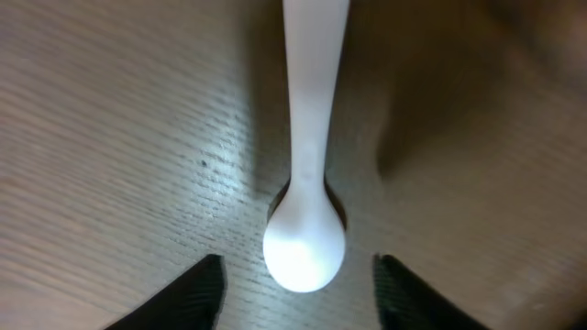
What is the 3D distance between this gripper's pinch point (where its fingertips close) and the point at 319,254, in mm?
17

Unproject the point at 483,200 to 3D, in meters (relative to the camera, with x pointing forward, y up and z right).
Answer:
(0.115, -0.014, 0.073)

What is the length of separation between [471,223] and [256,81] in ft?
0.331

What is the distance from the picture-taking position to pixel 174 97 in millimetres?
103

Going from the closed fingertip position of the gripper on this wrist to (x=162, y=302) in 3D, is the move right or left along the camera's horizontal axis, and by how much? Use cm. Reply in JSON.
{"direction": "left", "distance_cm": 2.7}

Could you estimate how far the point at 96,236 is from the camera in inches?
5.16

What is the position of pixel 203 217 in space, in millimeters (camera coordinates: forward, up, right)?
(124, -22, -39)

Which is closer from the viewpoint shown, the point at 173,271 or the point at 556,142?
the point at 556,142

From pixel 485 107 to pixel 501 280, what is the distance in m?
0.082

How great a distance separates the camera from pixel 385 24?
3.59 inches

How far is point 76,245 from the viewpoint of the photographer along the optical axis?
133 millimetres

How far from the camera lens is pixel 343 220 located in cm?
12.2

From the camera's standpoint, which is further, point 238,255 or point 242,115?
point 238,255

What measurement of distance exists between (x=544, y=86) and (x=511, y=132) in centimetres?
1.7

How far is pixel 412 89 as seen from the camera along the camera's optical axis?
0.325ft

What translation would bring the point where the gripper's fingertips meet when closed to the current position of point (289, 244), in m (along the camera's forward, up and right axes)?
(0.013, 0.005, -0.001)

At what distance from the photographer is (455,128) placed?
104 millimetres

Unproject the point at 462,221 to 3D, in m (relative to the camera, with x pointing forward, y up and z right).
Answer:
(0.119, -0.023, 0.067)

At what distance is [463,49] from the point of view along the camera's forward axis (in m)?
0.093

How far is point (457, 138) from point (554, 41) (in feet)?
0.128

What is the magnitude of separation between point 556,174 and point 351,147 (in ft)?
0.252

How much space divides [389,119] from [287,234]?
0.179 feet

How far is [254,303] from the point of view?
0.144 metres

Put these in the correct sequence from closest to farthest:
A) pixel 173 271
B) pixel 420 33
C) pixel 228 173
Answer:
pixel 420 33 → pixel 228 173 → pixel 173 271

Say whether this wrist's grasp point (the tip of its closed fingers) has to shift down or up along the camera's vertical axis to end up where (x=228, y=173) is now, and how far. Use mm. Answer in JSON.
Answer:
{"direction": "up", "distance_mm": 31}

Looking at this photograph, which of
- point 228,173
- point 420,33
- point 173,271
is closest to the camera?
point 420,33
